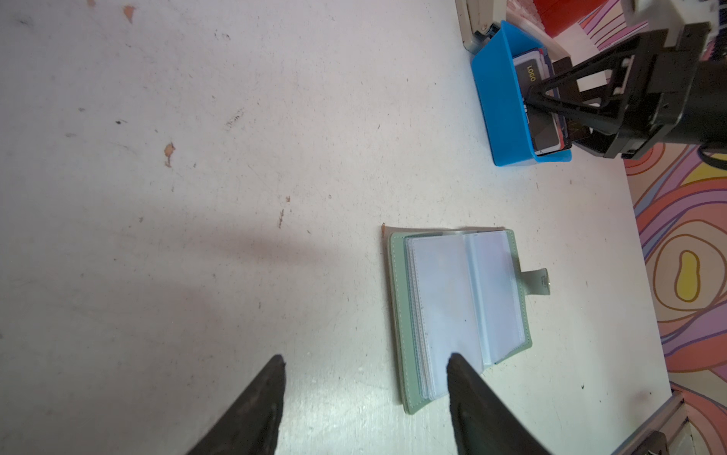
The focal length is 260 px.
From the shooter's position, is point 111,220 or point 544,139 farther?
point 544,139

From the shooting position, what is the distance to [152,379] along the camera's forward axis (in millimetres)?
105

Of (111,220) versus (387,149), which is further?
(387,149)

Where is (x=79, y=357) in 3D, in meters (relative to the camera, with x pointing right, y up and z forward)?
(-0.103, -0.044, 0.095)

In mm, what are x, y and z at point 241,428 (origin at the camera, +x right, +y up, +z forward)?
(-30, -46, 64)

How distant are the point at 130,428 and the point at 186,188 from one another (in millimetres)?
91

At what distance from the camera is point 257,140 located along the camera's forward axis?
141 millimetres

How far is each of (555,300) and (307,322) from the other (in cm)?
29.2

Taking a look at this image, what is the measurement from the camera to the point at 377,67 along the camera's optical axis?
198 millimetres

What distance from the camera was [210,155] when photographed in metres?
0.128

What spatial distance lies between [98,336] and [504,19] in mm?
373

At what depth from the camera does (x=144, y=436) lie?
3.98 inches

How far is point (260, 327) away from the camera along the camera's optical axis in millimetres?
128

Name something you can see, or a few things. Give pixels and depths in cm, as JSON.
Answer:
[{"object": "dark card", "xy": [529, 73], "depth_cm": 26.1}, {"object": "blue tray", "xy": [500, 104], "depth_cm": 25.1}]

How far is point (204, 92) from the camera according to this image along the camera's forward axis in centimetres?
13.1

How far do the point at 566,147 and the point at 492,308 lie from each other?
0.174m

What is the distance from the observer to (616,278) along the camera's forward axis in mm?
407
